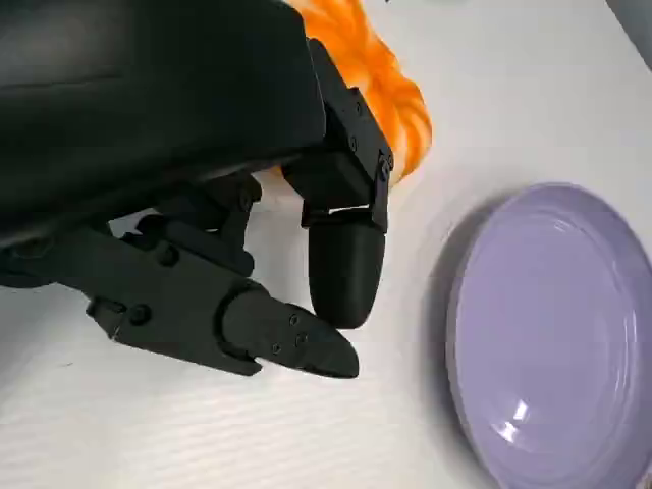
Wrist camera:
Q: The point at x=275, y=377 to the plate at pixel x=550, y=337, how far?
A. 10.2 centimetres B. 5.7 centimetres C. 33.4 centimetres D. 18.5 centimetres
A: D
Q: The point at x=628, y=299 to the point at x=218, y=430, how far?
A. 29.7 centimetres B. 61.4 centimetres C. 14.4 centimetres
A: A
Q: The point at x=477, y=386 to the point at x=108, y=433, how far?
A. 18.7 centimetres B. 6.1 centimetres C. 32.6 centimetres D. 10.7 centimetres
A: A
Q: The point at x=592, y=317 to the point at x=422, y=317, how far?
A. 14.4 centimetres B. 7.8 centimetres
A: A
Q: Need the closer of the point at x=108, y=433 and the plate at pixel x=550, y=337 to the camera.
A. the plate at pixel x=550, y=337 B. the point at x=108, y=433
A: B
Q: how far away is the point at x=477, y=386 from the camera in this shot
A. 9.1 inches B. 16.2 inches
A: A
